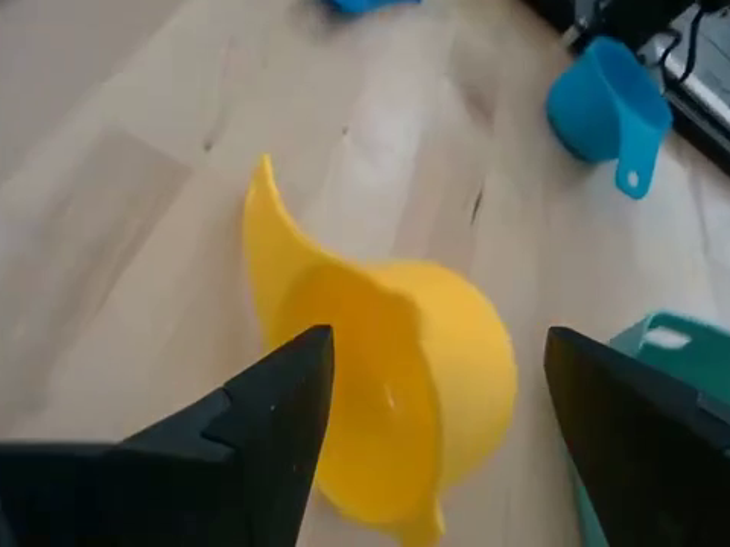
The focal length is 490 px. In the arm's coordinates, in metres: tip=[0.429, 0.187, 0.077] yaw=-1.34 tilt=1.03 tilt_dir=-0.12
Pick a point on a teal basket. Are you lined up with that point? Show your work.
Teal basket: pixel (710, 362)
Where the gripper would land, going straight down: (293, 441)
Error right in the picture ~ 0.215 m
Error up in the picture ~ 0.061 m
Picture right, in the arm's axes = (cos(yaw), sin(yaw)) = (cos(-1.34), sin(-1.34)) = (0.229, -0.973)
Picture up, in the arm's axes = (-sin(yaw), cos(yaw)) = (0.973, 0.229)
Move = error right * picture right + error up * picture up = 0.215 * (0.229, -0.973) + 0.061 * (0.973, 0.229) = (0.109, -0.195) m
New position = tip + move = (0.429, 0.187) + (0.109, -0.195) = (0.538, -0.008) m
Distance to move = sqrt(0.109**2 + (-0.195)**2) = 0.223 m
Lined up (within 0.02 m)? 0.223 >= 0.02, so no
